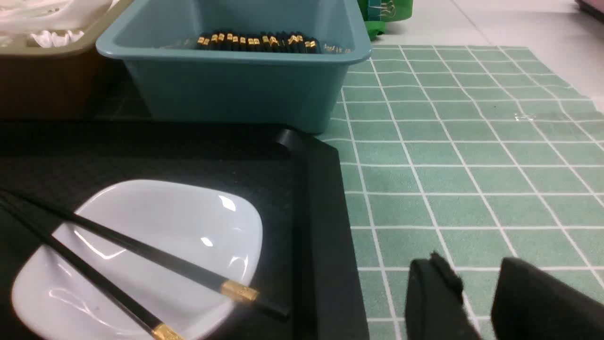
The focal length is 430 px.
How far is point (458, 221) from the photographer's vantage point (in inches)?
13.05

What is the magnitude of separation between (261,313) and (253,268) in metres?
0.027

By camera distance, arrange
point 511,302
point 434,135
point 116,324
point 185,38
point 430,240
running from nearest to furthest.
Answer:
point 511,302
point 116,324
point 430,240
point 434,135
point 185,38

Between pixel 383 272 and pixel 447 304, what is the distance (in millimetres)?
206

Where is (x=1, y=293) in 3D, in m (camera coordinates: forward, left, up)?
(0.262, 0.190, -0.071)

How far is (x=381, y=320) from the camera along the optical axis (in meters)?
0.262

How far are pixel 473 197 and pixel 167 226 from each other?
0.789 ft

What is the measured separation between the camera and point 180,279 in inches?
10.68

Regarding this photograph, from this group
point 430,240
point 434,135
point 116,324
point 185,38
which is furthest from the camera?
point 185,38

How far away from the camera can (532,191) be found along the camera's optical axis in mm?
361

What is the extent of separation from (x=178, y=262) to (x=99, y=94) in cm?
24.8

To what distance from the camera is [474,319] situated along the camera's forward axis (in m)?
0.264

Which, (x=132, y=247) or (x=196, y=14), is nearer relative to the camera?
(x=132, y=247)

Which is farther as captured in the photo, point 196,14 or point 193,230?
point 196,14

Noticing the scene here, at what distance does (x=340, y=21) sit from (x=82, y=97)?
0.885 ft

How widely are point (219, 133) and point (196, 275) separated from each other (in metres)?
0.172

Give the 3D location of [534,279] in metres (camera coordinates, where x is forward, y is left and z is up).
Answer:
(0.095, -0.049, -0.022)

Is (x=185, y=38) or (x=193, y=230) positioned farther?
(x=185, y=38)

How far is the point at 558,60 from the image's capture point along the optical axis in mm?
575

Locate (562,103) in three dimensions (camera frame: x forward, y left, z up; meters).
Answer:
(0.483, -0.282, 0.084)

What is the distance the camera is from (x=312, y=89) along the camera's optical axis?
367 millimetres

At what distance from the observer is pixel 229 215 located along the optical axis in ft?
0.936

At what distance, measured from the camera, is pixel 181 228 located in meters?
0.291
